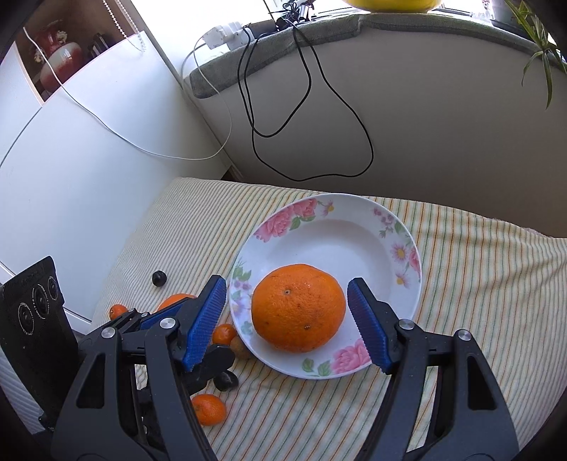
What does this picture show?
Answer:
A black gripper reaches over a striped tablecloth where a large orange fruit sits on a floral plate, with smaller round fruits scattered nearby.
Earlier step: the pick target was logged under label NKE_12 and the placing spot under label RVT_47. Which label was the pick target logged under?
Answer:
NKE_12
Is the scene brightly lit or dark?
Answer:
Brightly lit
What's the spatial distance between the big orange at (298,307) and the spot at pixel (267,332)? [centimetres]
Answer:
3.1 centimeters
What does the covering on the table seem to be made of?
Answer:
It seems to be made of woven fabric.
